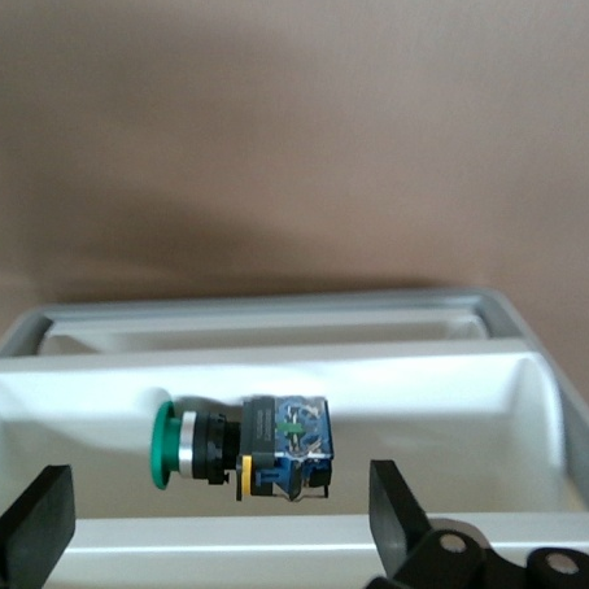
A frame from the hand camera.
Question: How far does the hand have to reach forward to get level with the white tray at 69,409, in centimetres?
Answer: about 7.0 centimetres

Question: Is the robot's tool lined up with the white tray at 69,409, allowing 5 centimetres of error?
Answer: no

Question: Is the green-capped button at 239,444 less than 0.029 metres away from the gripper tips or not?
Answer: no

